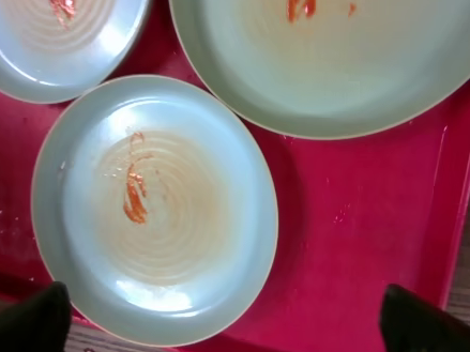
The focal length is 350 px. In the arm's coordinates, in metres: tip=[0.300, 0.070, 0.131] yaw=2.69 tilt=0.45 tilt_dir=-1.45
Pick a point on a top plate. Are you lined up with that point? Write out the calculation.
Top plate: at (329, 57)
Spot straight below the gripper: (276, 217)
Error right in the image ≈ 0.030 m
Error up in the image ≈ 0.097 m
Image right, in the arm's axes = (cos(yaw), sin(yaw)) = (cos(2.69), sin(2.69)) = (-0.900, 0.436)
Image up, in the arm's axes = (-sin(yaw), cos(yaw)) = (-0.436, -0.900)
Move = error right · image right + error up · image up = 0.030 · (-0.900, 0.436) + 0.097 · (-0.436, -0.900) = (-0.069, -0.074) m
Goal = tip + move = (0.300, 0.070) + (-0.069, -0.074) = (0.231, -0.004) m
Length of the move = √((-0.069)² + (-0.074)²) = 0.101 m
Lined up (within 0.02 m)? 0.101 ≥ 0.02, so no
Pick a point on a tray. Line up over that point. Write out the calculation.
Tray: at (374, 189)
Spot straight below the gripper: (276, 217)
Error right in the image ≈ 0.058 m
Error up in the image ≈ 0.018 m
Image right, in the arm's axes = (cos(yaw), sin(yaw)) = (cos(2.69), sin(2.69)) = (-0.900, 0.436)
Image up, in the arm's axes = (-sin(yaw), cos(yaw)) = (-0.436, -0.900)
Move = error right · image right + error up · image up = 0.058 · (-0.900, 0.436) + 0.018 · (-0.436, -0.900) = (-0.060, 0.009) m
Goal = tip + move = (0.300, 0.070) + (-0.060, 0.009) = (0.240, 0.079) m
Length of the move = √((-0.060)² + 0.009²) = 0.061 m
Lined up already (within 0.02 m)? 0.061 ≥ 0.02, so no
